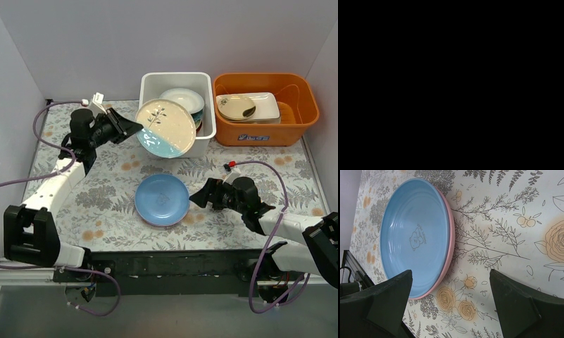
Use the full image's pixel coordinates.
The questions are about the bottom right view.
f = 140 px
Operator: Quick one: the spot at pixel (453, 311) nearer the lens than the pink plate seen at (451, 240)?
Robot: No.
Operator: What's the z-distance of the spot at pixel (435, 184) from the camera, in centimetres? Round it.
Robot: About 25 centimetres.
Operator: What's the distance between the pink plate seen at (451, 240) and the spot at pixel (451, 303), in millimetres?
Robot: About 97 millimetres.
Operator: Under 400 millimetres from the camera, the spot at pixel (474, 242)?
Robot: Yes.
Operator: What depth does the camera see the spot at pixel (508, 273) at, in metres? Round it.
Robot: About 0.16 metres.
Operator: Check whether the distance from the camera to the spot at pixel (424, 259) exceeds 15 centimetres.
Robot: Yes.
